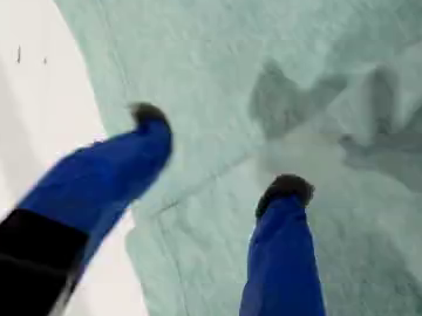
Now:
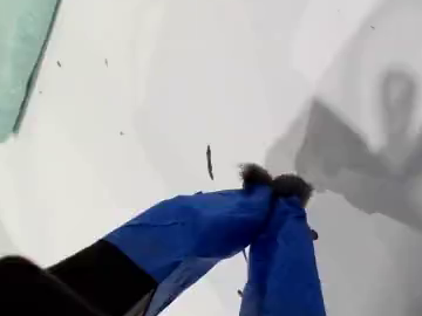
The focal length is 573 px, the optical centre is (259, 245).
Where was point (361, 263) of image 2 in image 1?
out of view
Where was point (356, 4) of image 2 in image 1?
out of view
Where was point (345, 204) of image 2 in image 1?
out of view
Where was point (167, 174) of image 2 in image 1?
out of view
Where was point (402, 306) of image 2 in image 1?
out of view
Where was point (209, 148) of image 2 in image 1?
out of view
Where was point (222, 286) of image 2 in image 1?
out of view
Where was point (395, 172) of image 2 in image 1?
out of view
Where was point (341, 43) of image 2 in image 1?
out of view
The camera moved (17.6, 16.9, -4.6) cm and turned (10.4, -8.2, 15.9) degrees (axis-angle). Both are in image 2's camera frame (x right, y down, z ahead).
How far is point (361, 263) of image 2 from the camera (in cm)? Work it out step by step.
Match in image 1: out of view, so can't triangulate
Depth by eye: about 18.9 cm
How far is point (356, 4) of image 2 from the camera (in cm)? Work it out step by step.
Match in image 1: out of view, so can't triangulate
Depth by eye: about 17.2 cm
